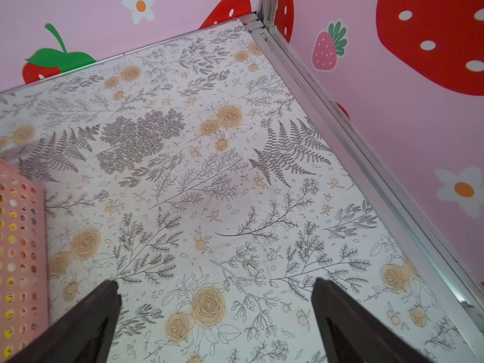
[request] At what distance from the camera does the pink basket @ [13, 319] appear in meters? Roughly is fine.
[reply] 0.21 metres
[request] To get my fingers lined up with the pink basket @ [13, 319], which way and how far do I move sideways in meters? Roughly is fine.
[reply] left: 0.21 metres
[request] Tell me whether the pink basket @ [13, 319] is above or below the gripper axis in the wrist view, and how far. Use meters. Roughly is fine.
[reply] down: 0.13 metres
